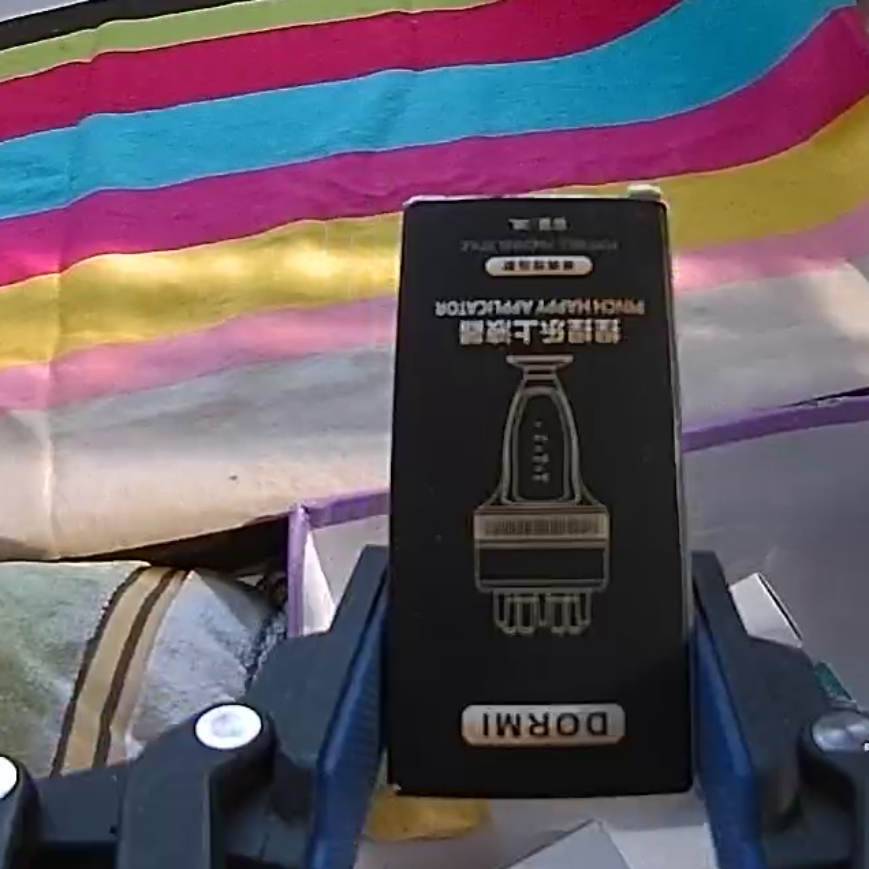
If this photo were rotated a quarter turn clockwise, which part would the striped cloth @ x=130, y=38 end up in, top or bottom?
Top.
In photo terms, if a rope tied to the striped cloth @ x=130, y=38 is pulled leftwards, does the striped cloth @ x=130, y=38 move toward the centre or away from the centre?
Away from the centre.
